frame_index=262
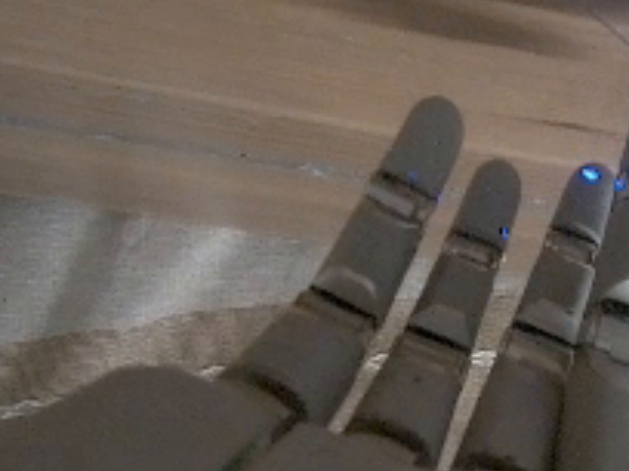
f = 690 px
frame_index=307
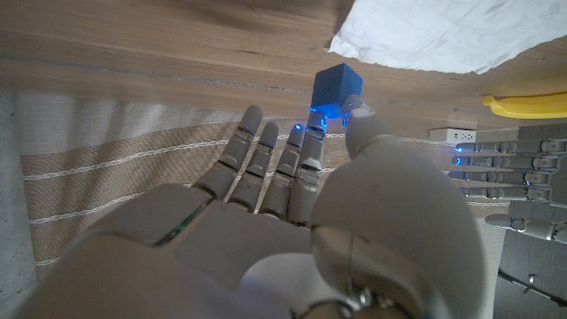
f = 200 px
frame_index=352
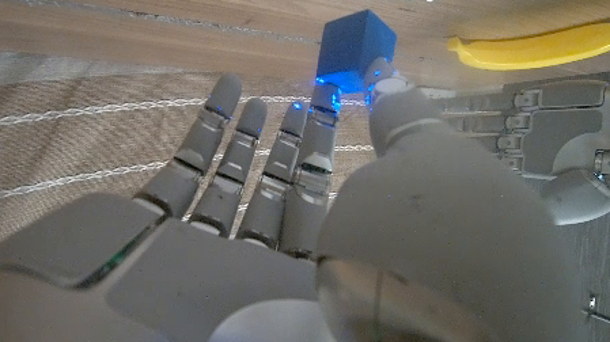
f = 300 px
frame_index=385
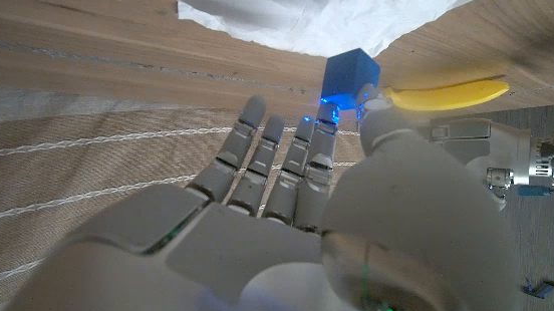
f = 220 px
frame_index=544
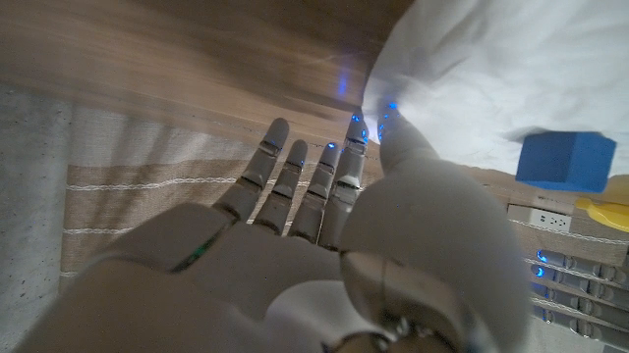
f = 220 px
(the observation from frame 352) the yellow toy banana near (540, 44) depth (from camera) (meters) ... 0.39
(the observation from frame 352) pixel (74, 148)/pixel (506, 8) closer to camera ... pixel (506, 8)
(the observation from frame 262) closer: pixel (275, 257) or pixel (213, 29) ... pixel (213, 29)
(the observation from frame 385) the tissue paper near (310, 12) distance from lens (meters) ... 0.17
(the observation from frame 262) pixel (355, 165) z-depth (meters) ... 0.35
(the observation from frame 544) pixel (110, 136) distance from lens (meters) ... 0.54
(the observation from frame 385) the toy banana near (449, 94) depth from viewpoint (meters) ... 0.36
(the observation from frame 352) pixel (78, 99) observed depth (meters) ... 0.48
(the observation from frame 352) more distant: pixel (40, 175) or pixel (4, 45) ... pixel (40, 175)
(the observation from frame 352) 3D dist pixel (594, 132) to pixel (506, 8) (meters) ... 0.16
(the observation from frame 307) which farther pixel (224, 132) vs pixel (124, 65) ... pixel (224, 132)
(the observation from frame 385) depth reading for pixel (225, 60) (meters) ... 0.29
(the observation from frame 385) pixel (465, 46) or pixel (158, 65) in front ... pixel (465, 46)
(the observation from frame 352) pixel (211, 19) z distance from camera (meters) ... 0.32
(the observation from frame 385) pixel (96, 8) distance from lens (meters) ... 0.19
